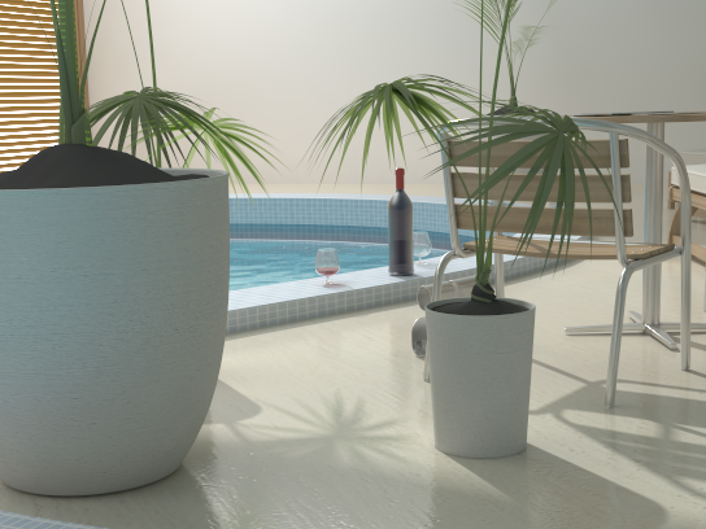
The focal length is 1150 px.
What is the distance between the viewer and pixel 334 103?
1114 centimetres

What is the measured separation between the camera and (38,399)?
2.20 metres

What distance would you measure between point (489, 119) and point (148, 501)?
1.02 m

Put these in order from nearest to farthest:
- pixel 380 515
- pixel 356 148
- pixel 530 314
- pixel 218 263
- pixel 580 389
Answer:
pixel 380 515 < pixel 218 263 < pixel 530 314 < pixel 580 389 < pixel 356 148

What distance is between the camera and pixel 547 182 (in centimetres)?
217

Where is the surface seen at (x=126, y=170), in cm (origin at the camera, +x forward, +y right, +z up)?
(231, -46, 19)

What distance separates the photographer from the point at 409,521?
217 cm

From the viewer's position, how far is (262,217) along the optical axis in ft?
29.2

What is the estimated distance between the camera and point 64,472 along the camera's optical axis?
2277mm

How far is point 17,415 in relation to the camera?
2216mm

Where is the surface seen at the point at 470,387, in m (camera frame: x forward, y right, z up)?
(2.52, 0.26, -0.27)

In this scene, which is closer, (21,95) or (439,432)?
(439,432)

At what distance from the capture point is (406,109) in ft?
9.37

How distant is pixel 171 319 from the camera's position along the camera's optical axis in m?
2.25

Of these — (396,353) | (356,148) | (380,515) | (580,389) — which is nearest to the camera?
(380,515)

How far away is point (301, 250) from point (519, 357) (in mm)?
5782

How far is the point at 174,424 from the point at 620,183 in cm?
133

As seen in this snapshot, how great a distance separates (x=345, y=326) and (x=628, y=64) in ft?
21.9

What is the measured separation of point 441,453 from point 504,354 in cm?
28

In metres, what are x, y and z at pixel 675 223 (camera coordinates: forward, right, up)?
(5.77, 1.59, 0.20)

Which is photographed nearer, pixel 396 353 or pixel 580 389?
pixel 580 389

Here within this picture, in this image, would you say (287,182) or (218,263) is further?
(287,182)

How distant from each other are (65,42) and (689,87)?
8302 mm
